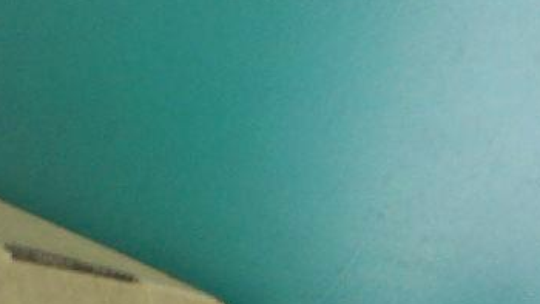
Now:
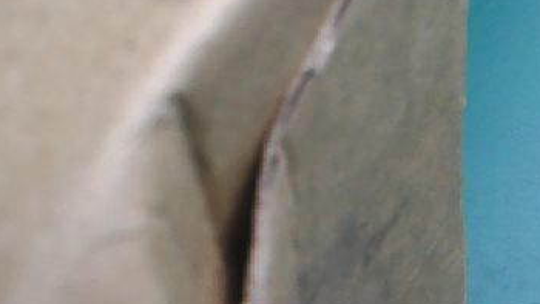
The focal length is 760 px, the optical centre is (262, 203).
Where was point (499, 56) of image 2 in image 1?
[206, 100]
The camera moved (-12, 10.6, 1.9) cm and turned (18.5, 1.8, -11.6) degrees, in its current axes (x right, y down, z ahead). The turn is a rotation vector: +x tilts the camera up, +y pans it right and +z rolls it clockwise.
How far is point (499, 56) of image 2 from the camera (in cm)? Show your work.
Same point in image 1: (206, 100)
Lens distortion: small
Corrected for the turn = (206, 100) rotated by (-18.5, -1.8, 11.6) degrees = (178, 334)
Parallax in x = 178 - 499 = -321 px
Pixels from centre = 178 - 262 = -84 px
Depth = (focal length · move right - pixels from centre · move ahead) / parallax = (760 · (-12) - (-84) · 1.9) / (-321) = (-9120 - (-159.6)) / (-321) = -8960.4 / (-321) = 27.9 cm
